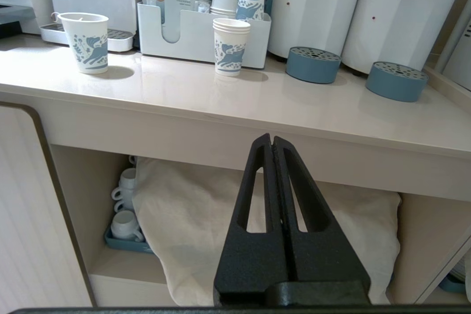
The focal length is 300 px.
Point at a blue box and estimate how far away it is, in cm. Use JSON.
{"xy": [117, 244], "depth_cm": 78.5}
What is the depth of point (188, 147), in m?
0.496
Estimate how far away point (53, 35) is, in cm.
62.8
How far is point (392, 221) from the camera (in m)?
0.774
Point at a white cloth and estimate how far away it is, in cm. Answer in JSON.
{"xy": [184, 199], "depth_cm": 75.1}
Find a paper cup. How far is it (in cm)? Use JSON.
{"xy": [255, 8], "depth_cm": 61.5}
